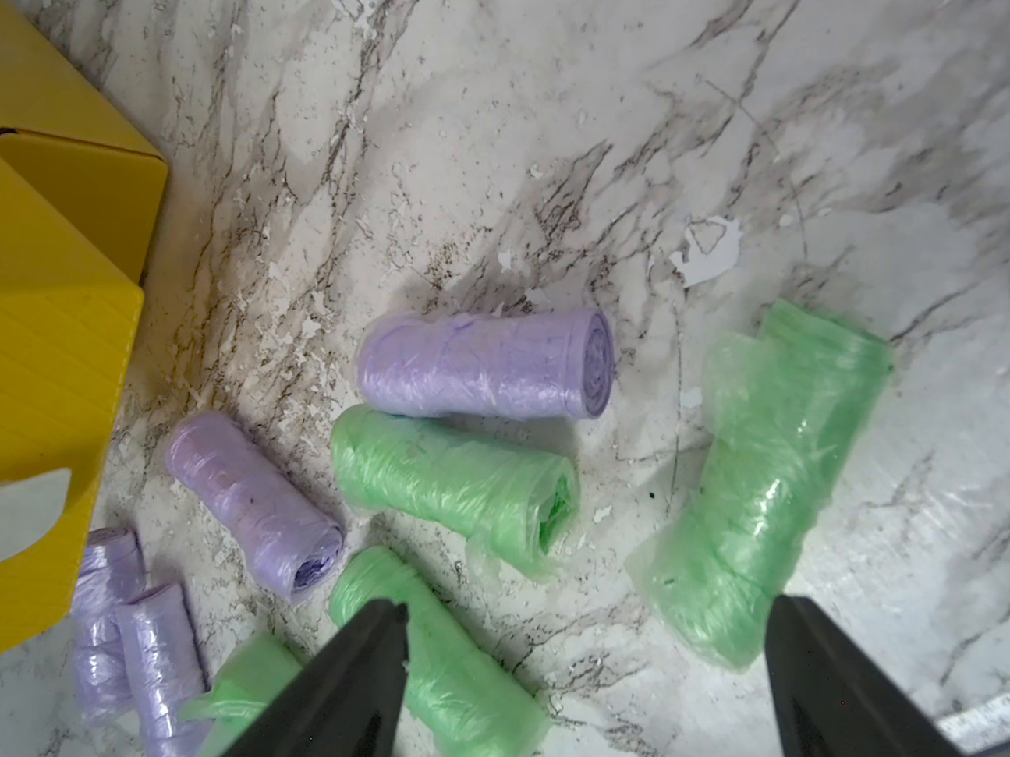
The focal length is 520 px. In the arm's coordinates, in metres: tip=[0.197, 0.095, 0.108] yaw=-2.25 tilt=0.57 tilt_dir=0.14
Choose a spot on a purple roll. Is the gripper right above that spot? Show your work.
Purple roll: at (535, 366)
Going straight down, the gripper lands at: (699, 461)
Error right in the picture ≈ -0.048 m
Error up in the picture ≈ 0.034 m
Picture right, in the arm's axes = (cos(yaw), sin(yaw)) = (cos(-2.25), sin(-2.25)) = (-0.628, -0.778)
Picture up, in the arm's axes = (-sin(yaw), cos(yaw)) = (0.778, -0.628)
Move = error right · picture right + error up · picture up = -0.048 · (-0.628, -0.778) + 0.034 · (0.778, -0.628) = (0.057, 0.016) m
New position = tip + move = (0.197, 0.095) + (0.057, 0.016) = (0.254, 0.111) m
Distance to move = √(0.057² + 0.016²) = 0.059 m
Lined up (within 0.02 m)? 0.059 ≥ 0.02, so no
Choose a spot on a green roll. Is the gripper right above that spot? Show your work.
Green roll: at (795, 382)
Going straight down, the gripper lands at: (699, 461)
Error right in the picture ≈ 0.032 m
Error up in the picture ≈ 0.035 m
Picture right, in the arm's axes = (cos(yaw), sin(yaw)) = (cos(-2.25), sin(-2.25)) = (-0.628, -0.778)
Picture up, in the arm's axes = (-sin(yaw), cos(yaw)) = (0.778, -0.628)
Move = error right · picture right + error up · picture up = 0.032 · (-0.628, -0.778) + 0.035 · (0.778, -0.628) = (0.007, -0.047) m
New position = tip + move = (0.197, 0.095) + (0.007, -0.047) = (0.204, 0.048) m
Distance to move = √(0.007² + (-0.047)²) = 0.048 m
Lined up (within 0.02 m)? 0.048 ≥ 0.02, so no
